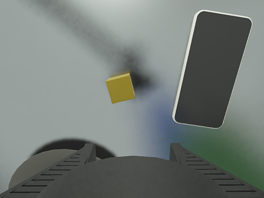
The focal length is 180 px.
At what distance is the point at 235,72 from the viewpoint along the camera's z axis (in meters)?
0.238

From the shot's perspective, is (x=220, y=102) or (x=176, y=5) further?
(x=220, y=102)

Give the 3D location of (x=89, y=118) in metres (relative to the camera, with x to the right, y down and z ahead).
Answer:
(-0.063, 0.029, 0.266)

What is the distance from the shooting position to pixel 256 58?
0.791 feet

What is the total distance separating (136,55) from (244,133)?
0.656ft

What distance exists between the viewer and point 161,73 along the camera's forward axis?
9.76 inches

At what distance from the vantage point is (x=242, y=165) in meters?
0.281

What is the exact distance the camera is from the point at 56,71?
0.820 ft

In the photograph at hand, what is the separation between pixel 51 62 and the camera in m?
0.247

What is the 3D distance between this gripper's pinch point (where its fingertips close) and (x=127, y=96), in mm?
115

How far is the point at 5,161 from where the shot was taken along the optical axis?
11.28 inches

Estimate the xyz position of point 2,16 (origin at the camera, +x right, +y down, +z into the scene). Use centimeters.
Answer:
(-16.9, -10.8, 23.3)

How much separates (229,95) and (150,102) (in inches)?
4.27

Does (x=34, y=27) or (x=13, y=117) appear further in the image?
(x=13, y=117)

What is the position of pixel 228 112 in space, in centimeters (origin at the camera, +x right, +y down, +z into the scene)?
(14.0, 1.9, 26.0)

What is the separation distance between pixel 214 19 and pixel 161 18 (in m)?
0.064

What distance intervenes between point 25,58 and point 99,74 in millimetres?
104

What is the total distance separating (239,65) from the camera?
0.236 meters

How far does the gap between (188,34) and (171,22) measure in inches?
1.06

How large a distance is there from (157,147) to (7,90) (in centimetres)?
23.6

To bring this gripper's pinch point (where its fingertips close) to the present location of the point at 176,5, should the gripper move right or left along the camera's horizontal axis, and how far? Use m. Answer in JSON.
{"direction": "right", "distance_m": 0.055}

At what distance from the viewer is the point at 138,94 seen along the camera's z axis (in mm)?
256

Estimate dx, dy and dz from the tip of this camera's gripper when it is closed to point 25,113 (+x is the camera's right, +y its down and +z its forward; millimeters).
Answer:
(-159, -16, 147)
